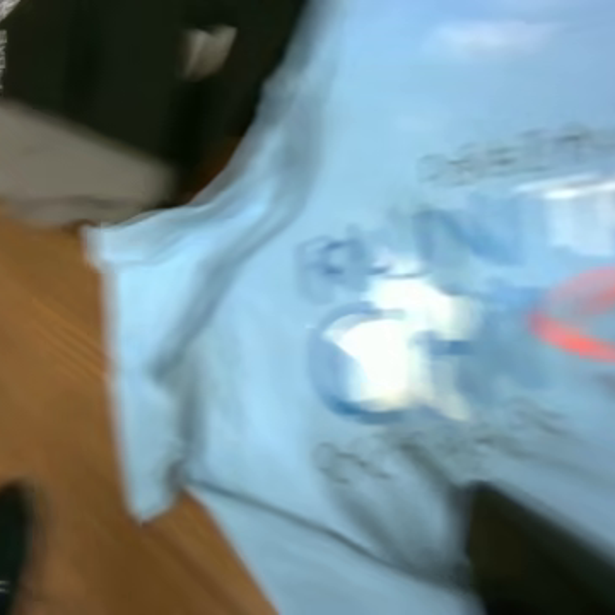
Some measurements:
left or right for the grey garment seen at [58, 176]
left
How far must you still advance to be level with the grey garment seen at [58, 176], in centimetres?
It's 29.7 cm.
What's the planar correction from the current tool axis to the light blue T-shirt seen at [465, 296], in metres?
Move 0.101 m right and 0.032 m down.
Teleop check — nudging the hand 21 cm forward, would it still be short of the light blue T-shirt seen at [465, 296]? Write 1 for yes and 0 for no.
0
